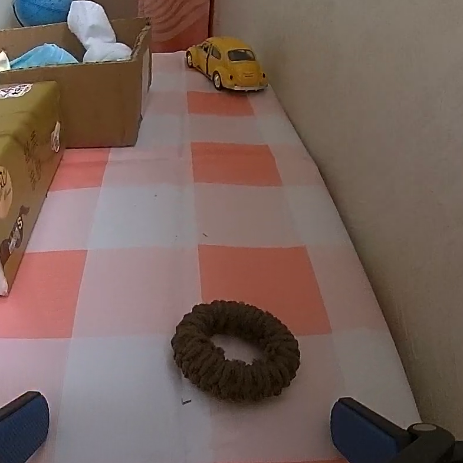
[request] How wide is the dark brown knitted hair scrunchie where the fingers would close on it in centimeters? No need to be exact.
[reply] ~5 centimetres
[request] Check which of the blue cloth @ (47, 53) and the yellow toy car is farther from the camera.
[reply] the yellow toy car
